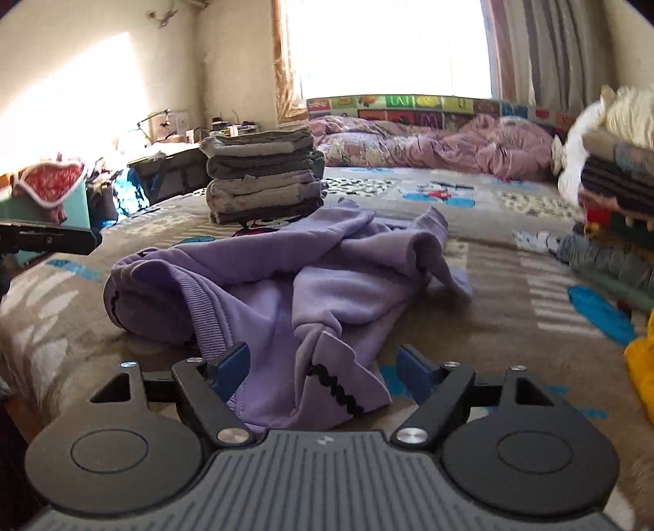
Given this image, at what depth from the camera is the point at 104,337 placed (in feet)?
0.867

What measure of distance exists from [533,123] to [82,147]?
8.114ft

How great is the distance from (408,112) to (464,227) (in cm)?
141.1

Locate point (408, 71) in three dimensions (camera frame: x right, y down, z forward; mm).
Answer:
(524, -1252, 1512)

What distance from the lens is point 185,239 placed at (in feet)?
1.803

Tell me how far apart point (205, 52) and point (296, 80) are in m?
0.917

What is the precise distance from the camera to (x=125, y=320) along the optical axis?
22.8cm

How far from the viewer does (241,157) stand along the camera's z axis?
1.903ft

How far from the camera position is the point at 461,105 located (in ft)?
4.569

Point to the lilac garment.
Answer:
(286,278)

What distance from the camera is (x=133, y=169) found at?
4.134ft

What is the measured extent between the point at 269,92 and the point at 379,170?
4.119 feet

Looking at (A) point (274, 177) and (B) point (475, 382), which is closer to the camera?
(B) point (475, 382)

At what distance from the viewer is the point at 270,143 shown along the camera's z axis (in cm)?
58.4

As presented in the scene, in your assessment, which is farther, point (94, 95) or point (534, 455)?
point (94, 95)

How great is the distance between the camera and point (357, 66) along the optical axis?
1606 millimetres

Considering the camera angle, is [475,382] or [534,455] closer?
[534,455]

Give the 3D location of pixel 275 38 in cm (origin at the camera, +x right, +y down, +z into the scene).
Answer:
(-33.1, -166.2, 164.1)
